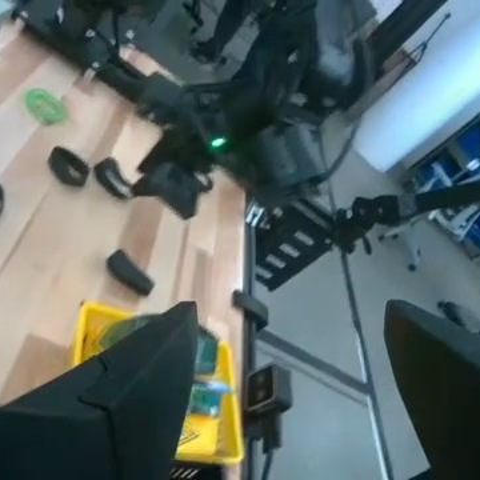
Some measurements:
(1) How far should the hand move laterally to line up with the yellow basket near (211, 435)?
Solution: Looks like 0.046 meters to the left.
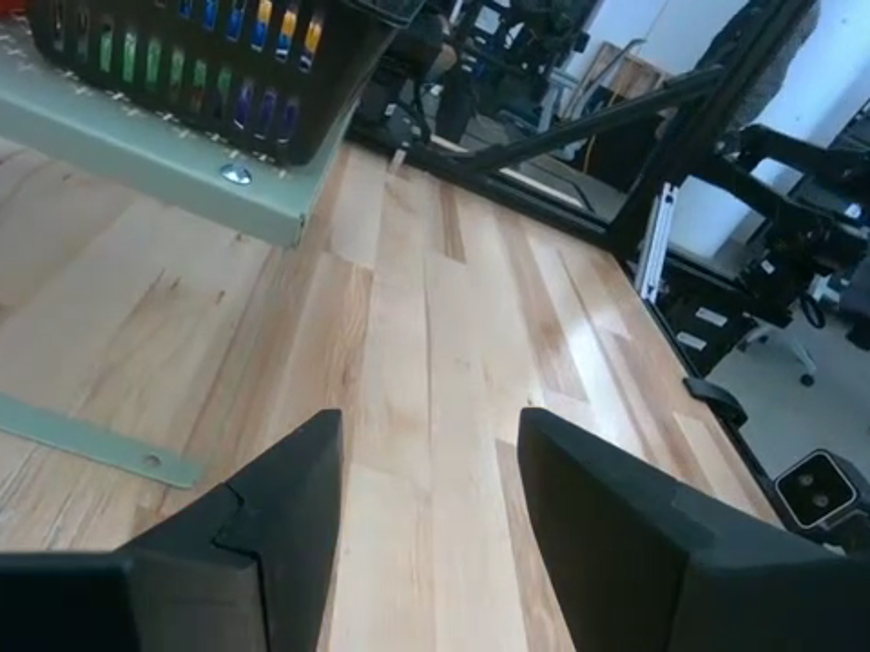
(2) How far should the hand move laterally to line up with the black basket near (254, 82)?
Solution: Looks like 0.048 meters to the left.
